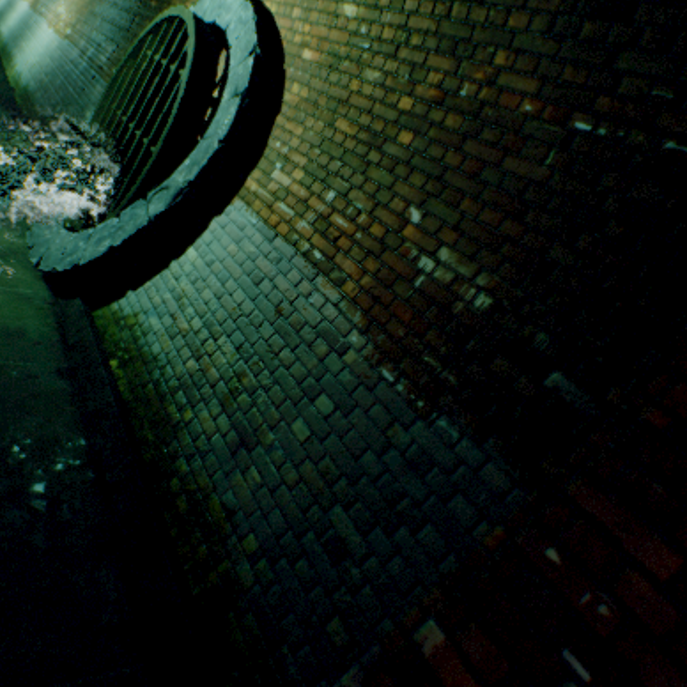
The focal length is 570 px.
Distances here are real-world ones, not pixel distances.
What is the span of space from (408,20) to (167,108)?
245cm

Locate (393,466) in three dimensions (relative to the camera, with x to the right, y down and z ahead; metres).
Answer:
(0.22, 0.56, 2.64)

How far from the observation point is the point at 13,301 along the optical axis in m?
4.84

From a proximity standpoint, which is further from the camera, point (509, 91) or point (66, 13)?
point (66, 13)

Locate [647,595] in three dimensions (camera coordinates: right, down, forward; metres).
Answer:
(0.69, 0.57, 1.36)

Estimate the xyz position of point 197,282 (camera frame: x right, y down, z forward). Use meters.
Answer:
(-1.13, -0.47, 4.27)

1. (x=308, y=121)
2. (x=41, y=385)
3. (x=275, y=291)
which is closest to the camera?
(x=275, y=291)

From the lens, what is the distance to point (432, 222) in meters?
3.15

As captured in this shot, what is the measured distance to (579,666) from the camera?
4.45 feet

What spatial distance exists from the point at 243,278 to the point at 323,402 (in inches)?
52.8

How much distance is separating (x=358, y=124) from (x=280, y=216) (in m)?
0.83

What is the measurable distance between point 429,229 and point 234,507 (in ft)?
6.06

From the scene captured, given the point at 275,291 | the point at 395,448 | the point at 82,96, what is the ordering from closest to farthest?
the point at 395,448 → the point at 275,291 → the point at 82,96

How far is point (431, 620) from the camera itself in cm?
157

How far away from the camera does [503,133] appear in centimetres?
298

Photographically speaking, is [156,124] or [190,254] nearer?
[190,254]

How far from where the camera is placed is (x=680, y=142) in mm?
2317

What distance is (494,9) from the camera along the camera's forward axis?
3.05 metres

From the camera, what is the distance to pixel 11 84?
41.0 ft

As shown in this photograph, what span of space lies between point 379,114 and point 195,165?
1.68 metres

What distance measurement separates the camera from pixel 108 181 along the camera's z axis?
564 centimetres

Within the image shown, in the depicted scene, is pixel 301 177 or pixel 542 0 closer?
pixel 542 0

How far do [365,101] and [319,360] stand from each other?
6.28 ft
